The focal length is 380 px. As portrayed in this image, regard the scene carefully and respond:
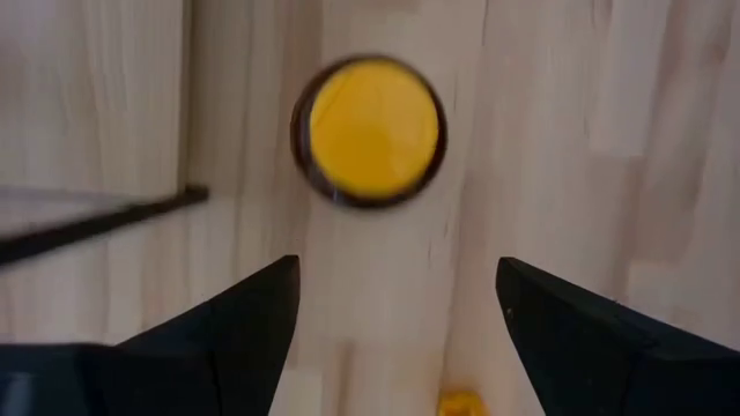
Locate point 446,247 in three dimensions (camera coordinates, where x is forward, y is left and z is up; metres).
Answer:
(0.281, -0.056, -0.027)

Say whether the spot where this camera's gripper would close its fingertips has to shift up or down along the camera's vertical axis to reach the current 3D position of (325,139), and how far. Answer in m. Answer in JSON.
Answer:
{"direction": "up", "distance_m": 0.045}

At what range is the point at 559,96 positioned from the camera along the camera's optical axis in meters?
0.272

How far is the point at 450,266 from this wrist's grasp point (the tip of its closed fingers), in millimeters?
182

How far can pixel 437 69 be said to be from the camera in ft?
0.869

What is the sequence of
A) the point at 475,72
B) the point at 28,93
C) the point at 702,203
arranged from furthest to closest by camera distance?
the point at 702,203, the point at 475,72, the point at 28,93

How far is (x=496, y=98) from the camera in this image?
10.62 inches

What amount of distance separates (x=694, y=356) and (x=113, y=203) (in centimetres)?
26.2

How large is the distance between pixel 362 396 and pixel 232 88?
249 mm

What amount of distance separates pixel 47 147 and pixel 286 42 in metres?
0.157

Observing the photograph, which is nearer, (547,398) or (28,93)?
(547,398)

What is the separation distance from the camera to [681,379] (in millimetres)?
52

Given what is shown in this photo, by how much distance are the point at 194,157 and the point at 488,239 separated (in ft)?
0.727

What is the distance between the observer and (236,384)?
2.61 inches

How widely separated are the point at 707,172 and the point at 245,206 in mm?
351

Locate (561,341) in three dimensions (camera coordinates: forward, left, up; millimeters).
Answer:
(79, -40, -27)

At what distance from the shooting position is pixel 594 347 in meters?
0.069

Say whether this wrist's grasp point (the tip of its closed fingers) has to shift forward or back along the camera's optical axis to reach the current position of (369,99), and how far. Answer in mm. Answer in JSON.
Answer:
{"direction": "forward", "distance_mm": 21}

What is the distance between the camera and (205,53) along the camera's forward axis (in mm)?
255

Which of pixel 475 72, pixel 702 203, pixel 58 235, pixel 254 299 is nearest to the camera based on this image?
pixel 254 299

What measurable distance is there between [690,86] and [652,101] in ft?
0.102

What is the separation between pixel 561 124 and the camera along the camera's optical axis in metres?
0.275

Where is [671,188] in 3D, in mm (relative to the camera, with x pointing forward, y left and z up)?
(286, -231, 18)

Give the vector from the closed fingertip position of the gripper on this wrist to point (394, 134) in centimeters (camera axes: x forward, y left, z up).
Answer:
(2.3, 0.2, 4.6)

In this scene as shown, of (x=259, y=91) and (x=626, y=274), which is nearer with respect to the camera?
(x=259, y=91)

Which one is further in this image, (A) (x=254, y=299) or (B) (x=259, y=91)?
(B) (x=259, y=91)

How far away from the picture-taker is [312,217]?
272 millimetres
